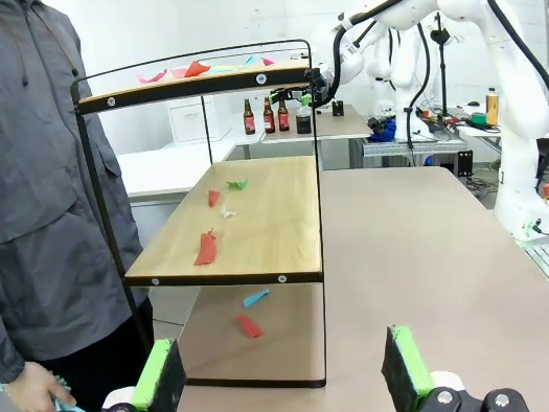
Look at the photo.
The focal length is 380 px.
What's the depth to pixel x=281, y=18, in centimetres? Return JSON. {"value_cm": 318.8}
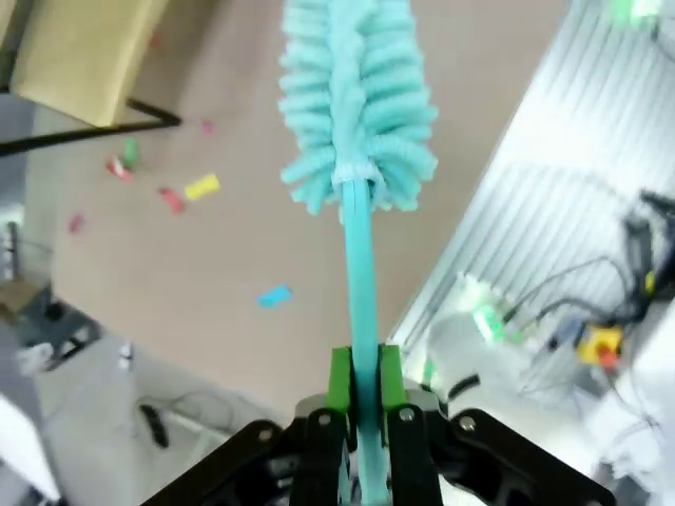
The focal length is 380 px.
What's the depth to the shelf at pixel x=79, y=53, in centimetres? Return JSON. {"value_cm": 29.2}
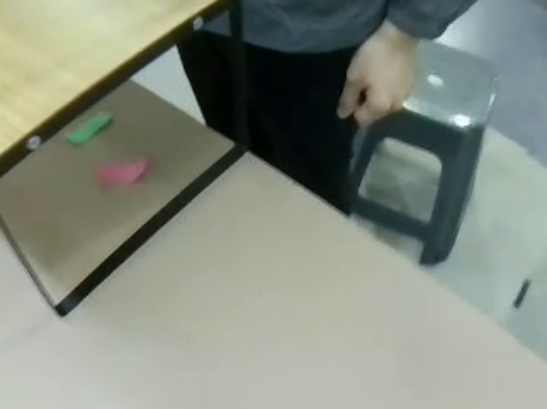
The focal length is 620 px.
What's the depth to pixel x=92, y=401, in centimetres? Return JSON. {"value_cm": 38.3}
